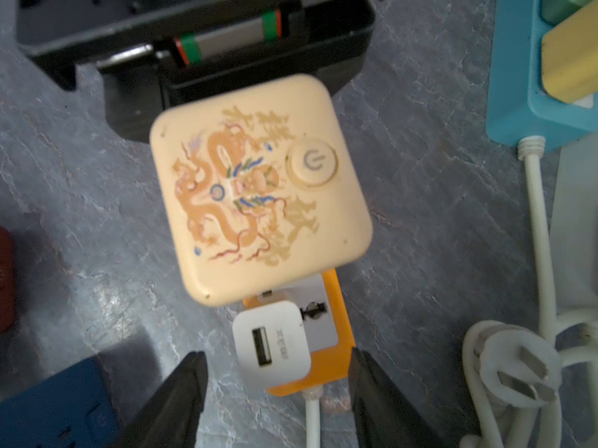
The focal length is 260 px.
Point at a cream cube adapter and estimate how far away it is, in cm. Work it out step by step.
Pixel: (255, 190)
Endpoints: (232, 93), (286, 283)
Size in pixels = sqrt((286 - 232)^2 + (283 - 93)^2) = 198 px
Actual size ≈ 5.0 cm
Depth = focal length * actual size / size in pixels = 260 * 5.0 / 198 = 6.6 cm
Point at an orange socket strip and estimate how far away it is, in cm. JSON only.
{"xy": [332, 364], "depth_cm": 11.8}
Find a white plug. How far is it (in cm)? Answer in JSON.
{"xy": [272, 340], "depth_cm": 8.9}
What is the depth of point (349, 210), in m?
0.069
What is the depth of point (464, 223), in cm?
16.9
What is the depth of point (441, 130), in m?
0.179
